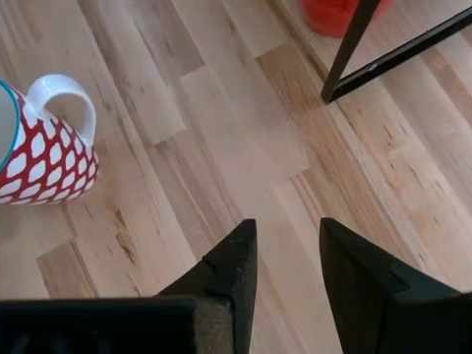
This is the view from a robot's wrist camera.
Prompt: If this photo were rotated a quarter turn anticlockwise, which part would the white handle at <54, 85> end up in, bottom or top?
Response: Bottom.

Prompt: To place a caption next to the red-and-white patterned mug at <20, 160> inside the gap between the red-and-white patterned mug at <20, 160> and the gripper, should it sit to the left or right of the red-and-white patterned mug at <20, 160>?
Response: Right.

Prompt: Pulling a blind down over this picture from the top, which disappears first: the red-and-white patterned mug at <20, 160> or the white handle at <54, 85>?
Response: The white handle.

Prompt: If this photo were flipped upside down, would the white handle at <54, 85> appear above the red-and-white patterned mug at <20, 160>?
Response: No.

